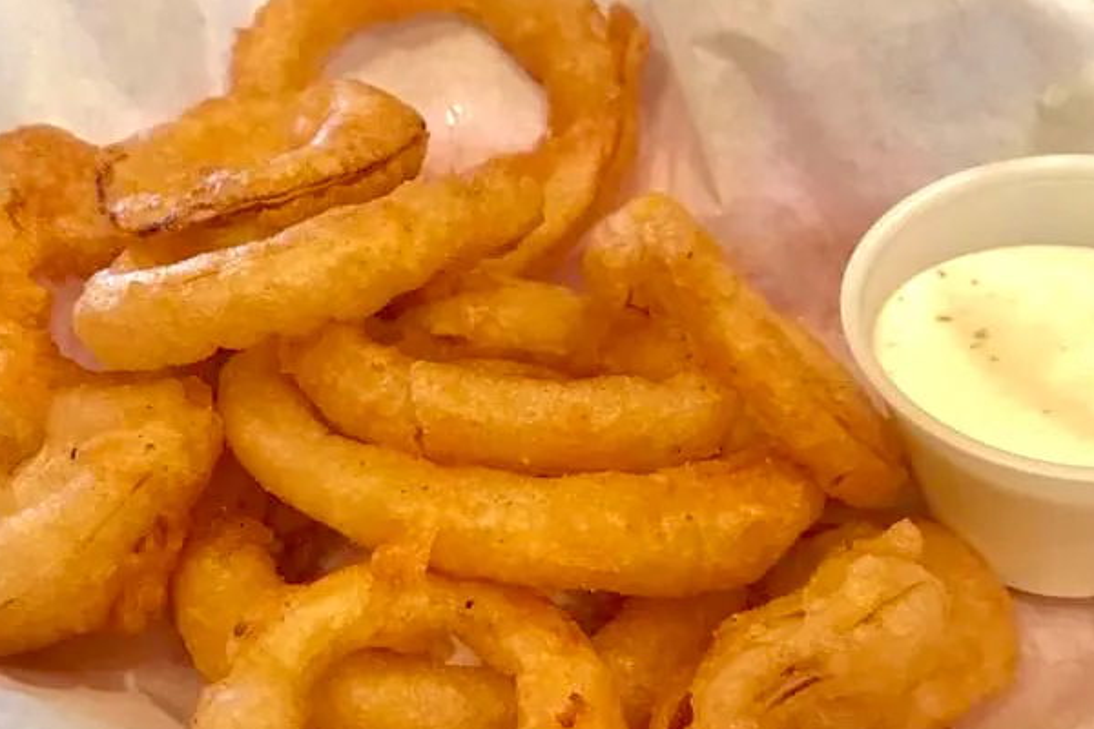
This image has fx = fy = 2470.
(1) how far away is the beer battered onion ring at 520,509 from the camera in this shot
Solution: It's about 0.496 meters away.
(2) Can you tell how far point 976,551 is from the camera?
Solution: I'd say 0.522 meters.
(3) Depth reading at point 411,55?
Solution: Roughly 0.653 meters.
(4) How far into the scene is point 1025,203, counting from the camera?
Solution: 0.566 meters.
(5) Find the depth of point 947,20.
Solution: 0.572 meters or so.
(6) Q: distance between the beer battered onion ring at 520,509 and point 411,55?
Solution: That's roughly 0.190 meters.
(7) Please give distance of point 1025,203 from point 947,20.
Solution: 0.046 meters
